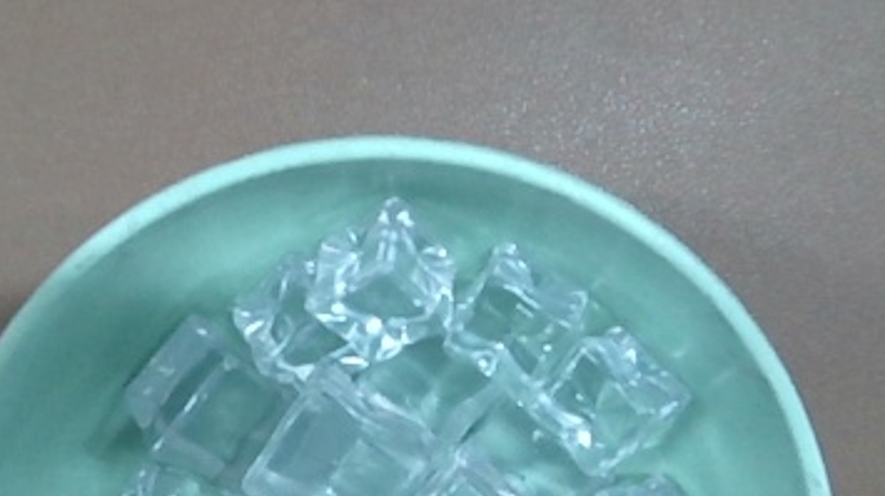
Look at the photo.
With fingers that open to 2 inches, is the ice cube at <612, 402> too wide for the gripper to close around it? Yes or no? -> No.
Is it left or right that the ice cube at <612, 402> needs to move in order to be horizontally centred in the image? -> Left.
